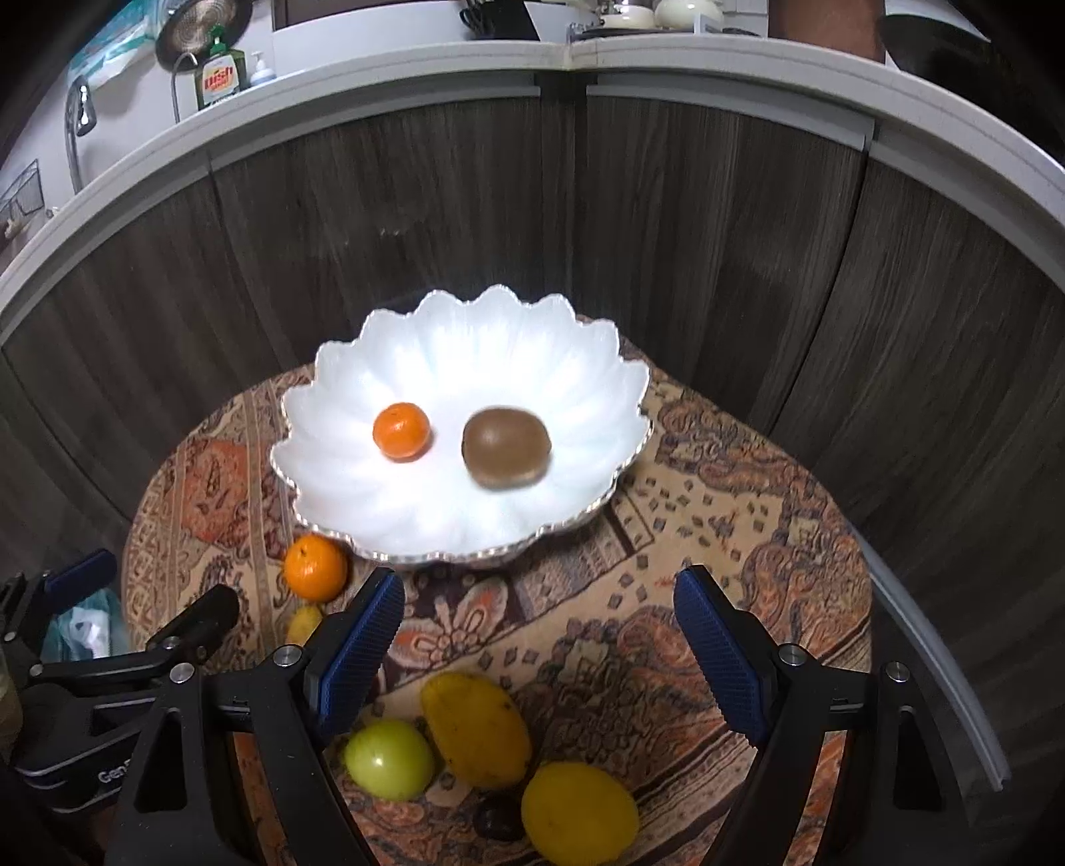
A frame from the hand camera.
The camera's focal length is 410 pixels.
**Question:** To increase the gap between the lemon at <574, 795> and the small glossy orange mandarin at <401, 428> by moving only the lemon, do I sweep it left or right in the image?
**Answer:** Right

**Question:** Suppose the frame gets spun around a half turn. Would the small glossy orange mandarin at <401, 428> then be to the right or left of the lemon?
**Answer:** Right

